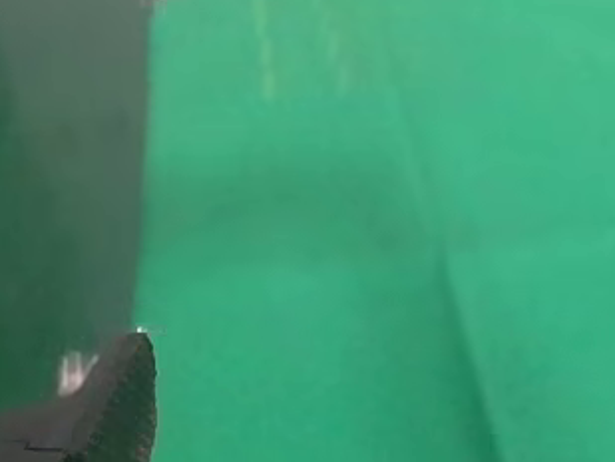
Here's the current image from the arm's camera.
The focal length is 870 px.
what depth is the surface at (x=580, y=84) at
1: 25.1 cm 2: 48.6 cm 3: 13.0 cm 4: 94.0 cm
4

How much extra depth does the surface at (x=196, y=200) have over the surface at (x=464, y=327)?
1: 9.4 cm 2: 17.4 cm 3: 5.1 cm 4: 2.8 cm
2

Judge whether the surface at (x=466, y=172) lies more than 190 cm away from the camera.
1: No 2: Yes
1

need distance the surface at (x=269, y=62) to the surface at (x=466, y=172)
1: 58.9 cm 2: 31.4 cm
2

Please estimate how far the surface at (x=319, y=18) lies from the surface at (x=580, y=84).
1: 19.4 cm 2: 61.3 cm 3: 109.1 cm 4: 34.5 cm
4

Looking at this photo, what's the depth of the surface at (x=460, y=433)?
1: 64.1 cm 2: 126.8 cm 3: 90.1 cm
1

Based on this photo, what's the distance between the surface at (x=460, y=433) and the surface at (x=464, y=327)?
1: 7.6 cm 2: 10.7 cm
2

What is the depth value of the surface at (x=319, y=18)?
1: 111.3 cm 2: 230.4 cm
1

